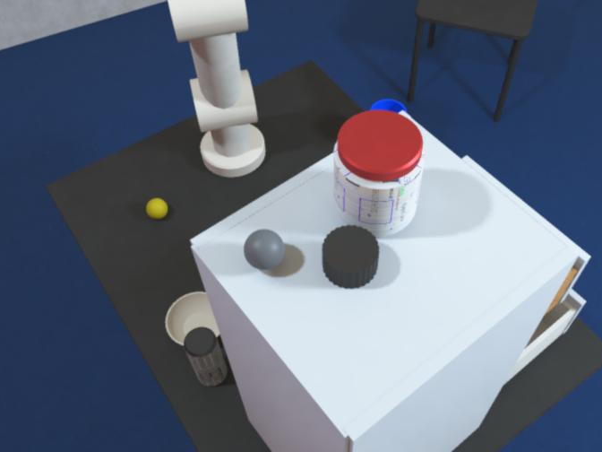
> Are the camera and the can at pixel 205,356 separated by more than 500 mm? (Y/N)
Y
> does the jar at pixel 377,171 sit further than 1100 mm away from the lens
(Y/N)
N
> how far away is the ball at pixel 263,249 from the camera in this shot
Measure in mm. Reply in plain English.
The ball at pixel 263,249 has a depth from the camera of 605 mm.
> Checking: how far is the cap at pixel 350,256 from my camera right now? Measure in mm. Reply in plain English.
The depth at the cap at pixel 350,256 is 604 mm.
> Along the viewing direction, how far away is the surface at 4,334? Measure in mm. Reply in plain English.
Seen from the camera, the surface at 4,334 lies at a depth of 2239 mm.
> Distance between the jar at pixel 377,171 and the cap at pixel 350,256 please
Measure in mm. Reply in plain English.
A string stretched from the jar at pixel 377,171 to the cap at pixel 350,256 would measure 88 mm.
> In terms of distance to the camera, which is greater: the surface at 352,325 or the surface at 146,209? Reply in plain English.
Measured from the camera, the farther of the surface at 352,325 and the surface at 146,209 is the surface at 146,209.
